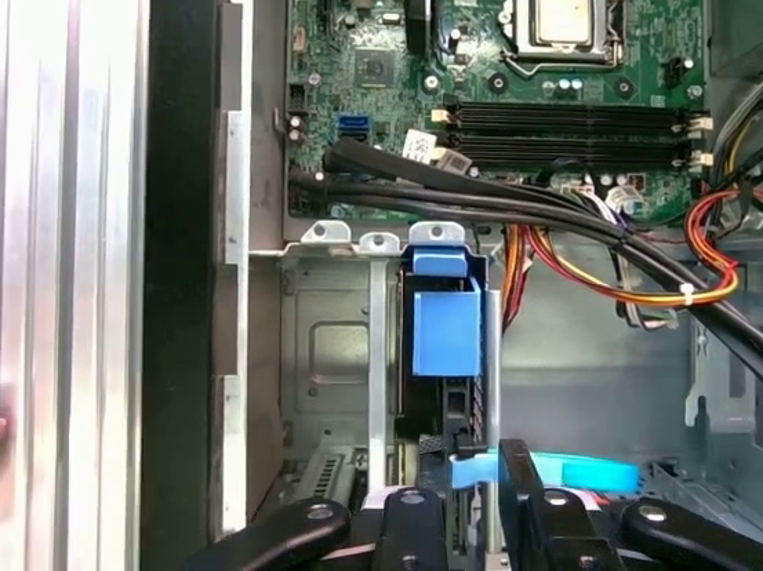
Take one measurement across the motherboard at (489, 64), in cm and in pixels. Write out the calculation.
Actual span ≈ 24.6 cm
Endpoints: (289, 64), (702, 64)
Apparent span = 702 − 289 = 413 px
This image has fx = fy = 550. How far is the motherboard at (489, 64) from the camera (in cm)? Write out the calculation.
Depth = focal length × actual span ÷ apparent span = 550 × 24.6 ÷ 413 = 32.8 cm
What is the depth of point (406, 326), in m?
0.171
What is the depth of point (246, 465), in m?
0.158
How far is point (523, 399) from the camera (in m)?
0.330
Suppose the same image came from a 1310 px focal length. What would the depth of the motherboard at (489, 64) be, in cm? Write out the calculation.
Depth = focal length × actual span ÷ apparent span = 1310 × 24.6 ÷ 413 = 78.0 cm
